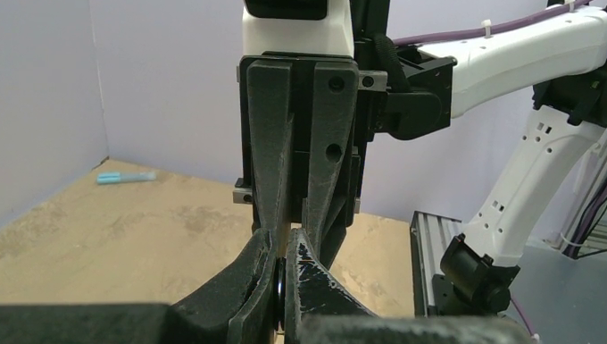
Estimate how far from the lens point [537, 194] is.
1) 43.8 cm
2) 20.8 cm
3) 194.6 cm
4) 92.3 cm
1) 43.8 cm
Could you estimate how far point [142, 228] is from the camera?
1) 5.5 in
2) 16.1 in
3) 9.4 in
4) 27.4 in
4) 27.4 in
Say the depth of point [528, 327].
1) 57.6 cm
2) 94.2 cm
1) 57.6 cm
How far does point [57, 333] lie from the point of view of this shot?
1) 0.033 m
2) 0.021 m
1) 0.033 m
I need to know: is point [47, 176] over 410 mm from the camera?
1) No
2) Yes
2) Yes
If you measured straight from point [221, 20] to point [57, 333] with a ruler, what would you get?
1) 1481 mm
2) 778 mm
2) 778 mm
